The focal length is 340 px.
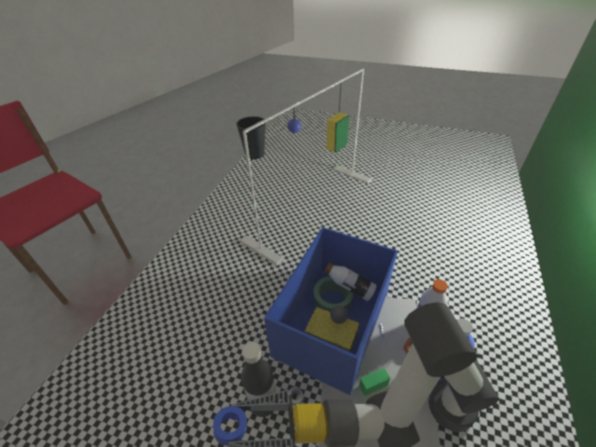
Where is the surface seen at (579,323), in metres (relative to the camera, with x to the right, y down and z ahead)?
(0.769, 0.273, 0.920)

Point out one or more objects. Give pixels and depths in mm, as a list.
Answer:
- bottle (351, 281): 839 mm
- sponge (337, 132): 1043 mm
- block (374, 382): 714 mm

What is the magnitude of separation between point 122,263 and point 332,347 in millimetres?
1708

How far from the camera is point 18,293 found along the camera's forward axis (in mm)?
1809

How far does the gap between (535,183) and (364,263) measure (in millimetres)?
1025

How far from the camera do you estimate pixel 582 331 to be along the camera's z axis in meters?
0.90

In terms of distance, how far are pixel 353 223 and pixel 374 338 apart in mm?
418

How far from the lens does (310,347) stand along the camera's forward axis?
675mm

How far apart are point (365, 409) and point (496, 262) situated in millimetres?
669

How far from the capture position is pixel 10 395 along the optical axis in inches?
55.89

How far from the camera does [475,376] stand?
0.55 metres

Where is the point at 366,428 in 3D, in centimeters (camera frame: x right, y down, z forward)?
(11.3, 33.8, 55.5)

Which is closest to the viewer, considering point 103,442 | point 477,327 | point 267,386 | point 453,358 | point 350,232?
point 453,358

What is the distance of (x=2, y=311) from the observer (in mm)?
1729

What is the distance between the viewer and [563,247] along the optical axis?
42.85 inches

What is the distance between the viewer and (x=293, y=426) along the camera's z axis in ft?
1.81

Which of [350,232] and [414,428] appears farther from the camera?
[350,232]

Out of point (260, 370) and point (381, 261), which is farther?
point (381, 261)
